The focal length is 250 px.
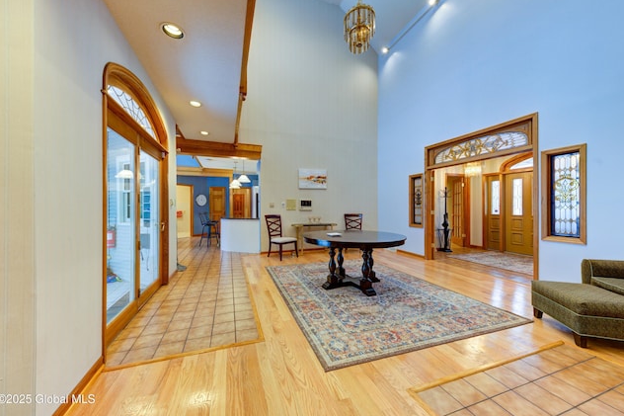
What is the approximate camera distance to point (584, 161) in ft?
9.94

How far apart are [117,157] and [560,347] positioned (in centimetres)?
418

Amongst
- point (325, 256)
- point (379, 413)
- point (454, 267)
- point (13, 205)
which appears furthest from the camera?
point (325, 256)

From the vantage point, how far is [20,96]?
3.57 ft

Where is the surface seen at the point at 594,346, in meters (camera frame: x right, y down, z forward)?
(2.34, 1.14, 2.04)

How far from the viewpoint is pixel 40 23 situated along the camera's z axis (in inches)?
46.3

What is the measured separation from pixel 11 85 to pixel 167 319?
7.18 ft

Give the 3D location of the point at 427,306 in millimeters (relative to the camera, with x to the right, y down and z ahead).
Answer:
(1294, 1111, 2780)

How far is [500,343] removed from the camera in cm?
206

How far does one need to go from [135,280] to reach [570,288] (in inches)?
170

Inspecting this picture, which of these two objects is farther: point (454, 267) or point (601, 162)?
point (454, 267)

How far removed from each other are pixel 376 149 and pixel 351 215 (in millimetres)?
2067

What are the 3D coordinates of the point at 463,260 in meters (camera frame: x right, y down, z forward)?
(3.26, 1.13, 5.32)

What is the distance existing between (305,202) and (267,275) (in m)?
2.55

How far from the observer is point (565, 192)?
3289 mm

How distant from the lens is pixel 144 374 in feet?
5.47

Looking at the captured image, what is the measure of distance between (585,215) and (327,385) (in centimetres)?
372

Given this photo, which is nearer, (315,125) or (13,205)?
(13,205)

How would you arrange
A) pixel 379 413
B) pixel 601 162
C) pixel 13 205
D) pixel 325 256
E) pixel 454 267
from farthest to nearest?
pixel 325 256
pixel 454 267
pixel 601 162
pixel 379 413
pixel 13 205

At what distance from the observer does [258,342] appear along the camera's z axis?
2.07m

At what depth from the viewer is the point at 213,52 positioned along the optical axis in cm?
222

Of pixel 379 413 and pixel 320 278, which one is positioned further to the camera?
pixel 320 278

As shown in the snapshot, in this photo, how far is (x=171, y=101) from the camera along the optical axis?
10.8 feet
